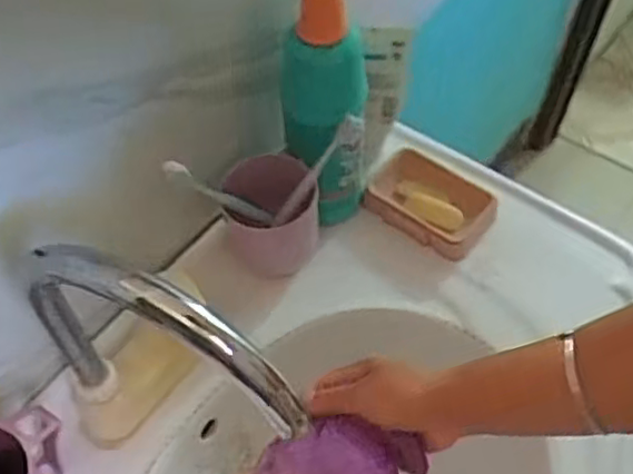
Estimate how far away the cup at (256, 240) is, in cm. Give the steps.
Edges: (270, 152), (270, 278)
True size ≈ 11.6 cm
Size in pixels = 278 − 152 = 126 px
Focal length ≈ 720 px
Distance = focal length × true size ÷ size in pixels = 720 × 11.6 ÷ 126 = 66.3 cm
